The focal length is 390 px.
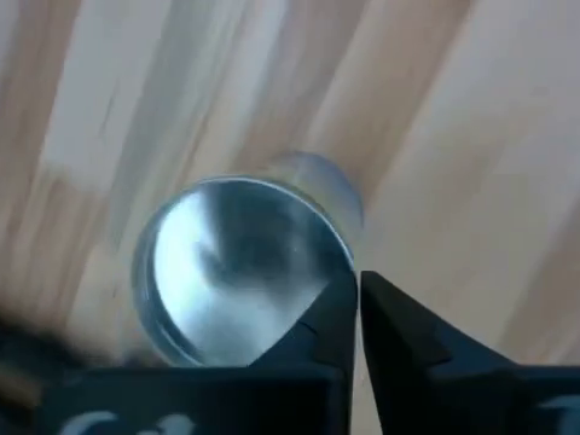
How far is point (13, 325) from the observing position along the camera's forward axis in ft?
0.856

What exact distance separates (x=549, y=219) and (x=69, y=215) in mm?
262

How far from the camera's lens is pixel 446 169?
0.190 m

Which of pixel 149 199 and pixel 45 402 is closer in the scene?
pixel 45 402

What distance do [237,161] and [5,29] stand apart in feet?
0.463

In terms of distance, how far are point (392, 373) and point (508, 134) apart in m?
0.154

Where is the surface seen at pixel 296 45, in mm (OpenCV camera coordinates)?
(4, -84, 192)

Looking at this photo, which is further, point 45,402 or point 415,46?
point 415,46

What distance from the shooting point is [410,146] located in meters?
0.191

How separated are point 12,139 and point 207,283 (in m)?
0.170

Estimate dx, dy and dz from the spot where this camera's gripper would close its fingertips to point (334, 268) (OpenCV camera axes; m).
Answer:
(-0.003, -0.003, 0.025)

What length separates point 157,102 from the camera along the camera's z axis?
211 millimetres

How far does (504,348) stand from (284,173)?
153 mm

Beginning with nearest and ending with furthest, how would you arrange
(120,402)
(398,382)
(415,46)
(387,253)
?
(120,402) < (398,382) < (415,46) < (387,253)

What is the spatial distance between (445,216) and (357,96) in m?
0.076

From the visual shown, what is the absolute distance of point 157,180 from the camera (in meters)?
0.221

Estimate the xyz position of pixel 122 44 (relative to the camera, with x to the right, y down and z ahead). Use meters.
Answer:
(-0.086, -0.089, 0.208)

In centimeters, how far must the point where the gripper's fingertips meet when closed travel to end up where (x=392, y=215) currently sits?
10.1

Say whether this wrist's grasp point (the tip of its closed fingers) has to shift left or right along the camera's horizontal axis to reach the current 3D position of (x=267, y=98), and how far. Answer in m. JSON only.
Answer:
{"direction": "left", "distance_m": 0.029}

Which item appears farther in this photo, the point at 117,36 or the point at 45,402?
the point at 117,36

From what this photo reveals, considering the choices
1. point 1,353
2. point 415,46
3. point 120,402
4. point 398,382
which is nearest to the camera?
point 120,402

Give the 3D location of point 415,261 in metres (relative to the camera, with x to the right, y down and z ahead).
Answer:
(0.067, 0.023, 0.203)

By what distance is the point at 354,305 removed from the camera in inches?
3.33

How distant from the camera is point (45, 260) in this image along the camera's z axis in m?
0.247

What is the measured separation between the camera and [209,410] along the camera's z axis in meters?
0.037

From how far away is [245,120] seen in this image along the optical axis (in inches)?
8.05

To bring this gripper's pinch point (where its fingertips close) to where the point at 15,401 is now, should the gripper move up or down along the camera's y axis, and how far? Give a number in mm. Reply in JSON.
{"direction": "down", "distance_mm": 95}
